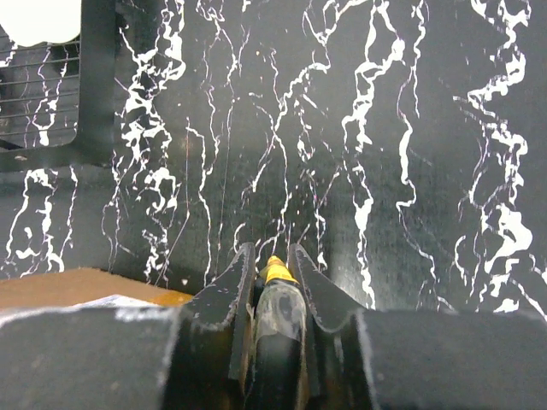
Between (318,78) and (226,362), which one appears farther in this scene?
(318,78)

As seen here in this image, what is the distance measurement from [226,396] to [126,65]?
0.363m

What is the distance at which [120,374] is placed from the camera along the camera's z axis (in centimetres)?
3.0

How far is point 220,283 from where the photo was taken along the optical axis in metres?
0.099

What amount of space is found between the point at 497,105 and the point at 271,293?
0.312m

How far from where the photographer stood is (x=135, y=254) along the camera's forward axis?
0.309 meters

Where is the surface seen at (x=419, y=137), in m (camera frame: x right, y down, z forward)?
(0.128, -0.064, 0.300)

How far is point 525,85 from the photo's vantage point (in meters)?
0.298

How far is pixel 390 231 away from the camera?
11.40 inches

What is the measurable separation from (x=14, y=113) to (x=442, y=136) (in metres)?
0.428

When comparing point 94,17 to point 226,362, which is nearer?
point 226,362

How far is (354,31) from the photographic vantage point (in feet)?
1.061

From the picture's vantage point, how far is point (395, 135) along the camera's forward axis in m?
0.303

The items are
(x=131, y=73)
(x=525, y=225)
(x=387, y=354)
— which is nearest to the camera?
(x=387, y=354)

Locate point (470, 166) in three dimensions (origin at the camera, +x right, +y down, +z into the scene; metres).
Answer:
(0.170, -0.037, 0.292)

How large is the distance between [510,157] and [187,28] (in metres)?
0.332

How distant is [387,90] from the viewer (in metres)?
0.310
